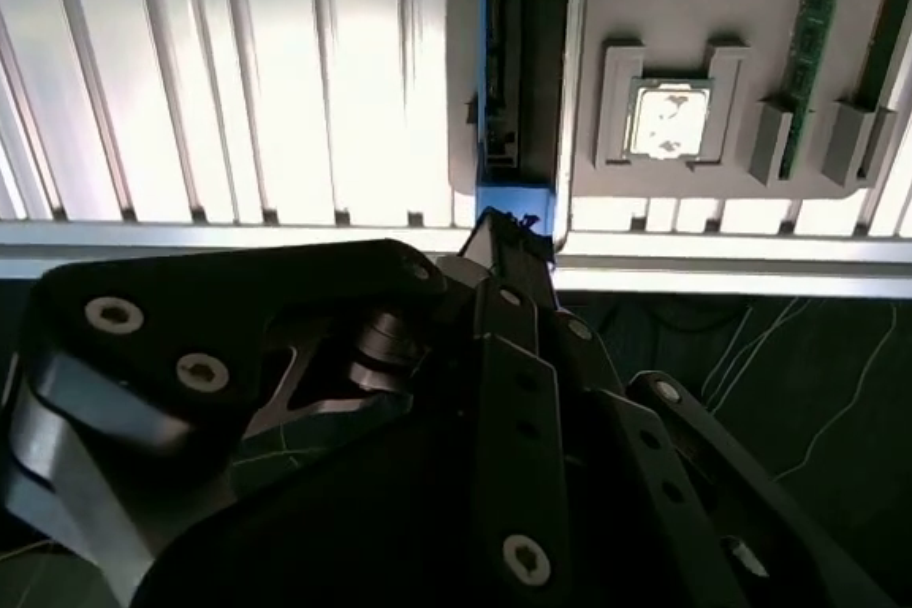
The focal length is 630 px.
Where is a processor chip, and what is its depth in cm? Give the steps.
Location: (670, 110)
Opposite edges: (667, 159), (669, 81)
Size in the image = √((669 - 667)² + (159 - 81)²) = 78 px
Real size ≈ 3.5 cm
Depth = focal length × real size / size in the image = 630 × 3.5 / 78 = 28.3 cm
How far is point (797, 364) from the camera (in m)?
1.36
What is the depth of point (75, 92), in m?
0.31
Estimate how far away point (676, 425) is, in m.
0.11
